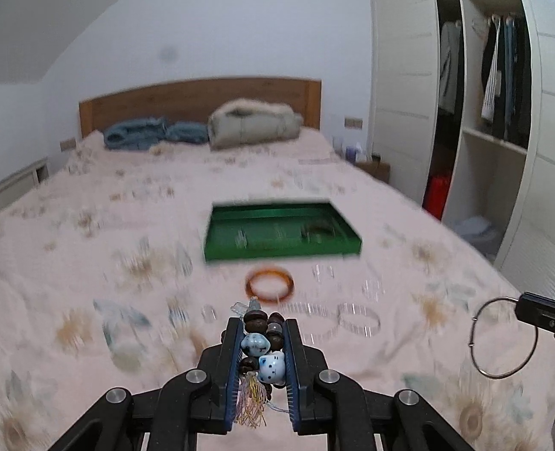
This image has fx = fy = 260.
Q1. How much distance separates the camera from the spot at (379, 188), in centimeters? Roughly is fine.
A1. 93 cm.

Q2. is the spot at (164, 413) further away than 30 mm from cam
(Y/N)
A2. Y.

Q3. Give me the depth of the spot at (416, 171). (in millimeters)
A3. 1578 mm.

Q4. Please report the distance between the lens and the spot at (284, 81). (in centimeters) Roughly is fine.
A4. 175 cm.

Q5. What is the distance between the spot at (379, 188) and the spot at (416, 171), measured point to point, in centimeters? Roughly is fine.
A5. 89 cm.

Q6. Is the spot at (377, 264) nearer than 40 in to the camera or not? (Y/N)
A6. Y.

